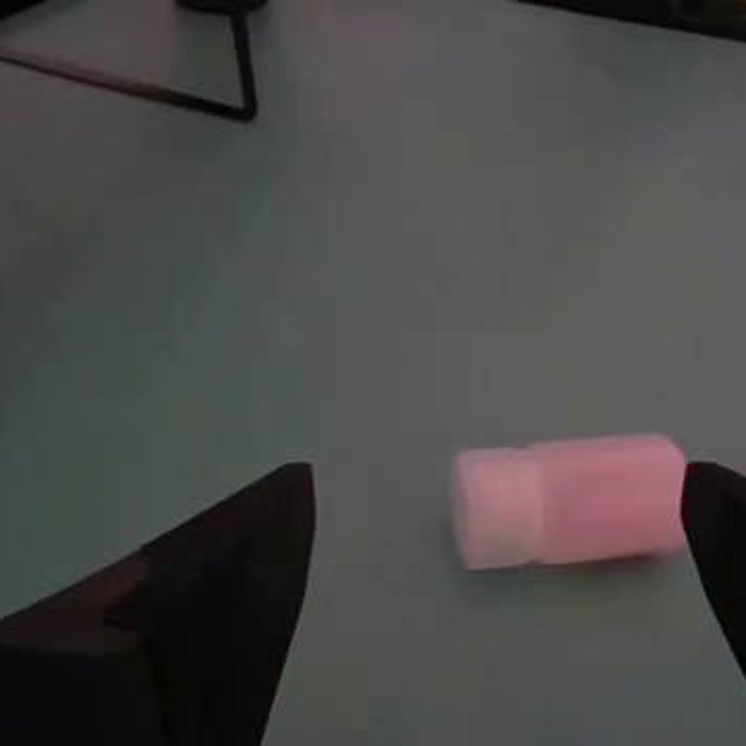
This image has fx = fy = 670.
The gripper should point straight at the bottle seen at (570, 500). How far must it move in each in-plane direction, in inches?
Answer:
0.9 right and 1.4 down
How far forward is the bottle seen at (570, 500), measured from the fingertips along where the gripper points, in inches? Number only.
Answer:
2.3
